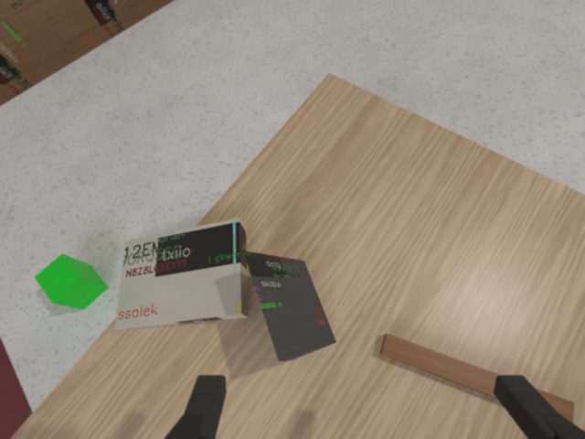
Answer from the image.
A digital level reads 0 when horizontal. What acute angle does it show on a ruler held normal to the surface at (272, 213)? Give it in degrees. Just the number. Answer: 90
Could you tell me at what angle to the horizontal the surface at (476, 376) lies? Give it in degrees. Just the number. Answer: 0
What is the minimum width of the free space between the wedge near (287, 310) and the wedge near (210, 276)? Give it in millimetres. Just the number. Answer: 13
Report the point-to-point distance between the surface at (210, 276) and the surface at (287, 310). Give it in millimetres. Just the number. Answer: 78
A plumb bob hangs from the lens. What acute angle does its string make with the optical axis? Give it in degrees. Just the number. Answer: 23
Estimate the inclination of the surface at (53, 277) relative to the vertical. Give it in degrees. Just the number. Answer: 90
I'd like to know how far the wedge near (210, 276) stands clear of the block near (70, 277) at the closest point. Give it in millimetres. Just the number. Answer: 11
